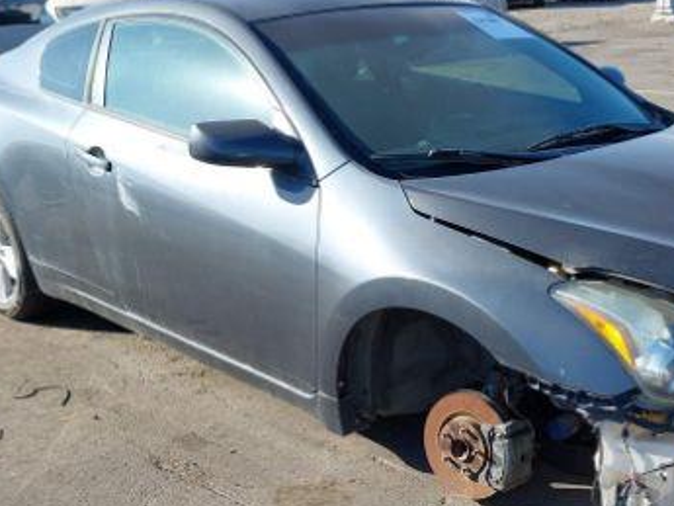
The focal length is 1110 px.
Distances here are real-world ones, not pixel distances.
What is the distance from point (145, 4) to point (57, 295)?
142 cm

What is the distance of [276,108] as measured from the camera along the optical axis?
13.3ft

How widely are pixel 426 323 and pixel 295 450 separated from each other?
831 millimetres

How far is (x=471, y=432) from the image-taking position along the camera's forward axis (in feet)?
11.7

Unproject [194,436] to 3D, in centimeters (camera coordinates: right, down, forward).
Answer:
(-56, 72, 442)

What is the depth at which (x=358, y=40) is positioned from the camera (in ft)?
14.5

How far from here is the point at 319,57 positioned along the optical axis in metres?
4.24

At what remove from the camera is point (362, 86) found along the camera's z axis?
4.17 meters

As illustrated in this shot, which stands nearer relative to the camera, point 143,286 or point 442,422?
point 442,422

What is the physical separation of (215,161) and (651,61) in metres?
13.5

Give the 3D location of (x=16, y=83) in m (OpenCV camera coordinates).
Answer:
(-1.51, -0.80, 5.54)

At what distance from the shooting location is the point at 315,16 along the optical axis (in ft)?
14.8

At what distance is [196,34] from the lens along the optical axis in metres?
4.52

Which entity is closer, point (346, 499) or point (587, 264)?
point (587, 264)

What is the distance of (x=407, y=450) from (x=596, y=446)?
3.27 feet

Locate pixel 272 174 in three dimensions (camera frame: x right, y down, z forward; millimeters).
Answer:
(-220, -269, 3941)

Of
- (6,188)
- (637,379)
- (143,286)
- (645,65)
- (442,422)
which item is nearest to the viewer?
(637,379)

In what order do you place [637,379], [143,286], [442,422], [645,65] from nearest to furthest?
[637,379]
[442,422]
[143,286]
[645,65]

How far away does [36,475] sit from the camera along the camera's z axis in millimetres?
4199

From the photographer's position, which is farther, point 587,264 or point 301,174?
point 301,174

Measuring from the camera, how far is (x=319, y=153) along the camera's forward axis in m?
3.84

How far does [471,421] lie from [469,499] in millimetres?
326

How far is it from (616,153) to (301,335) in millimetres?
1301
